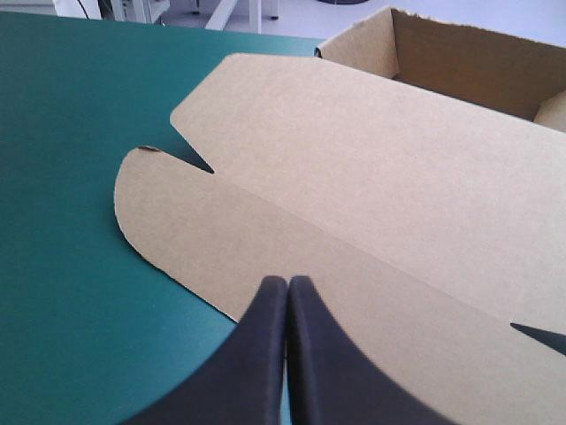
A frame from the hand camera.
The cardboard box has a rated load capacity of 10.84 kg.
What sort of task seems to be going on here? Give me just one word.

Folding

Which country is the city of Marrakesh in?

Morocco

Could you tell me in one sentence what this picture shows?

A brown cardboard box with its flaps open sits on a dark green surface, with a dark gripper part reaching in from the bottom of the view.

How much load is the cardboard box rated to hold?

10.84 kg

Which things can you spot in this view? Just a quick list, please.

Cardboard box, green tabletop, dark gripper part

The spot near (372, 204): less than 7 inches from camera? Answer yes or no.

no

